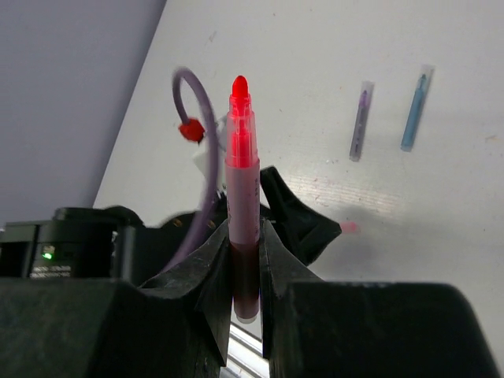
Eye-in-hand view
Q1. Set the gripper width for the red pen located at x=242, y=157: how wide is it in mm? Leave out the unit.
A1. 10

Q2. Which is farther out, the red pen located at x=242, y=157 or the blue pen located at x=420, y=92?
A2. blue pen

